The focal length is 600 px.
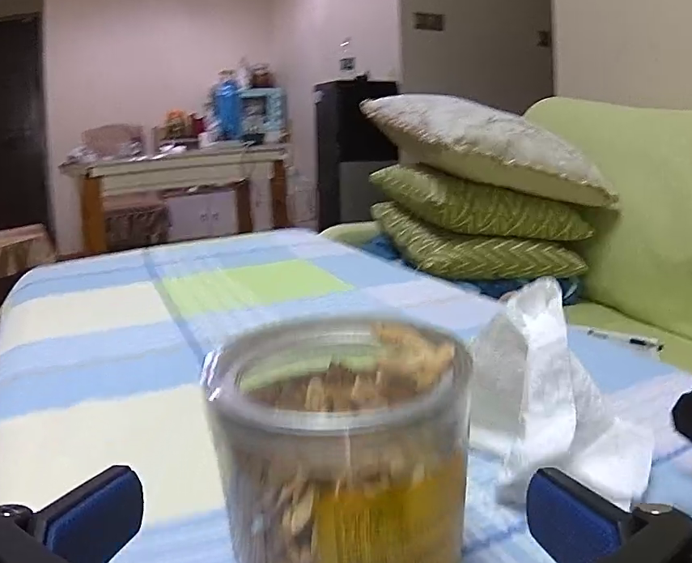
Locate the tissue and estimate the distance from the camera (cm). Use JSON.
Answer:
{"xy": [547, 403], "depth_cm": 27.6}

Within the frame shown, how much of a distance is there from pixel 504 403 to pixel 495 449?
0.024m

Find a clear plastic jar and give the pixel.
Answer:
(341, 476)

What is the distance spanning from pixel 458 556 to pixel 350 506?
0.202 feet

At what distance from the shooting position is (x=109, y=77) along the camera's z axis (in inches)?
157.58

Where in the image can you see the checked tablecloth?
(110,355)

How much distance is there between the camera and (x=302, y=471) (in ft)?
0.554

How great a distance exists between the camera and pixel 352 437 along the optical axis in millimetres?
166

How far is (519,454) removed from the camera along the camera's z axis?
0.268m

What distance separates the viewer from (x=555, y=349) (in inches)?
11.23

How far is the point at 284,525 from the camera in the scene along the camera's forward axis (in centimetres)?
17.6

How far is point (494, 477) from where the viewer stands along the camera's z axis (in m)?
0.284

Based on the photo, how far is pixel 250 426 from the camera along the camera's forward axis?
0.559 feet

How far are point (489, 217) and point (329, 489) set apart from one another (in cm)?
116.0

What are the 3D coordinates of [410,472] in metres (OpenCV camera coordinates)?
(0.019, 0.056, 0.174)

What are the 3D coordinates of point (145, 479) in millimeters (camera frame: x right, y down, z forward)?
(-105, 101, 296)
